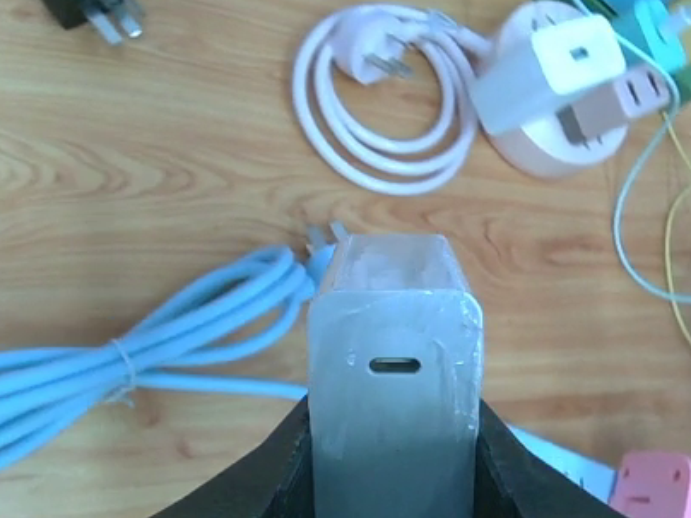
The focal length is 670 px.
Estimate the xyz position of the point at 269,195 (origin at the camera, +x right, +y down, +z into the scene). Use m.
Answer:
(-0.037, -0.030, 0.336)

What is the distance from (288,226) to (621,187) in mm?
233

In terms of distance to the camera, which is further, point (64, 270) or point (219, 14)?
point (219, 14)

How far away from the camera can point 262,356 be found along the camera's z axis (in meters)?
0.318

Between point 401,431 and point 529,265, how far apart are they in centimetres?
29.9

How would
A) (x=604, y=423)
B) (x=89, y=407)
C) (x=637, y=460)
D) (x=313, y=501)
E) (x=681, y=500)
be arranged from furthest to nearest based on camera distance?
(x=604, y=423) > (x=637, y=460) > (x=681, y=500) > (x=89, y=407) > (x=313, y=501)

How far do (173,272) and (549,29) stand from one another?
0.680 ft

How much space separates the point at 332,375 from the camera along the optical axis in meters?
0.108

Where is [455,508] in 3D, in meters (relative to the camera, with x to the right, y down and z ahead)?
(0.019, 0.043, 0.111)

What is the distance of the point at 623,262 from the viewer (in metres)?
0.418

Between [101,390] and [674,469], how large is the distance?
0.875ft

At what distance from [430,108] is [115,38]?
0.550 ft

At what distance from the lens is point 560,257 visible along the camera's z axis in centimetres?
40.0

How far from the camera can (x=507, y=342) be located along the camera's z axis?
373 mm

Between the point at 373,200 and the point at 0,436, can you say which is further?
the point at 373,200

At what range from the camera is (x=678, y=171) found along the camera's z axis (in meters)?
0.457

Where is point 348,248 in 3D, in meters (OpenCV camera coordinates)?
(0.001, -0.002, 0.144)

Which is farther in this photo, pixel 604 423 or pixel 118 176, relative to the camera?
pixel 604 423

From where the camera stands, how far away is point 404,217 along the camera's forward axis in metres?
0.363

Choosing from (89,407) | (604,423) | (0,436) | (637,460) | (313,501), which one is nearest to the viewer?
(313,501)

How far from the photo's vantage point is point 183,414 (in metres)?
0.298

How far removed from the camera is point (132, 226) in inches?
12.12

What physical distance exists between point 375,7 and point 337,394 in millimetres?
281
